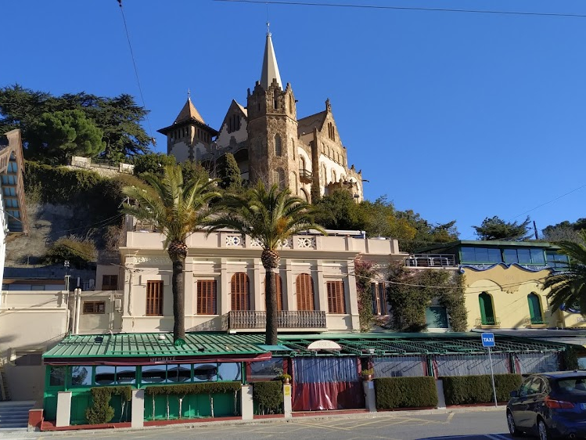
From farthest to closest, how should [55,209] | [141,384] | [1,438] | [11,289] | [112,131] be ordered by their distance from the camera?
[112,131]
[55,209]
[11,289]
[141,384]
[1,438]

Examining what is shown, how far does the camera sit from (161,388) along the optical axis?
18.5m

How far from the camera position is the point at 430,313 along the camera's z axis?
30474 millimetres

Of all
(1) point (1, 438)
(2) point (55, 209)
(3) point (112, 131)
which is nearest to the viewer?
(1) point (1, 438)

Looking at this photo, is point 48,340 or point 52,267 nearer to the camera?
point 48,340

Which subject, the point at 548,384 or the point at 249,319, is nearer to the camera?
the point at 548,384

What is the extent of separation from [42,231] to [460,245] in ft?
119

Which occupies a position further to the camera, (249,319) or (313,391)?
(249,319)

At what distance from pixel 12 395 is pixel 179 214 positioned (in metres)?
11.1

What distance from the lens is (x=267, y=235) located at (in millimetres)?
23599

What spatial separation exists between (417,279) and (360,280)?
11.4 ft

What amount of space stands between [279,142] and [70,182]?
76.8 ft

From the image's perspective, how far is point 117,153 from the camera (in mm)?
61184

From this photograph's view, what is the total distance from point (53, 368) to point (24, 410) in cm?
298

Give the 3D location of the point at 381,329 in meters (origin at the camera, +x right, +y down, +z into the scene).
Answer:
(4.59, 5.69, 29.04)

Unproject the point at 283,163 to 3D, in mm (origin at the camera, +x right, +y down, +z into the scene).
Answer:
(-1090, -6438, 62704)

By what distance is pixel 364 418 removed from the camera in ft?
63.9

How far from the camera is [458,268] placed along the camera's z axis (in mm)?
31798

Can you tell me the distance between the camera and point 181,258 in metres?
22.2

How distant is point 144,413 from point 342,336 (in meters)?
11.3

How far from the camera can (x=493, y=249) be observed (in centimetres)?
3400

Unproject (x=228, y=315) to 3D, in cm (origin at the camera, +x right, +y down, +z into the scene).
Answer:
(-304, 450, 2603)

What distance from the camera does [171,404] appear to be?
18765mm
